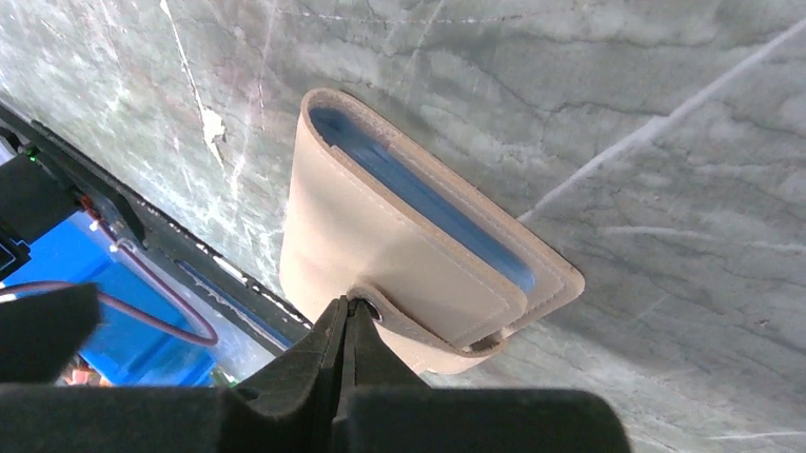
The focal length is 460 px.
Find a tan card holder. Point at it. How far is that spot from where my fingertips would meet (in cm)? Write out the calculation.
Where the fingertips would meet: pixel (349, 308), depth ≈ 14.9 cm
Tan card holder: pixel (367, 250), depth ≈ 12.9 cm
Forward = object depth − fingertip depth = 12.9 − 14.9 = -2.0 cm
Right of the fingertips ≈ 0.6 cm
Down from the fingertips ≈ -1.9 cm
Total distance = √(forward² + right² + down²) = √((-2.0)² + 0.6² + (-1.9)²) = 2.8 cm
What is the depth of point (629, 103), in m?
0.07
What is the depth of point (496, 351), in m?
0.14
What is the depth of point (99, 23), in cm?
17.5
